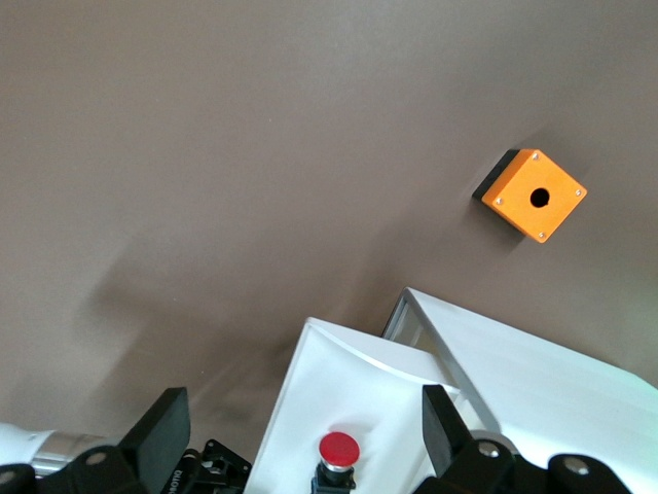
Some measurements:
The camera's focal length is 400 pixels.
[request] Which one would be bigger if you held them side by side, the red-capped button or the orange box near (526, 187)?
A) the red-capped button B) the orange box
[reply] B) the orange box
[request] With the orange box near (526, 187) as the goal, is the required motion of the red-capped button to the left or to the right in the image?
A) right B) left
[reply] A) right
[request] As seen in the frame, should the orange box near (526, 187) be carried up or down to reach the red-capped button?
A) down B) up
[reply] A) down
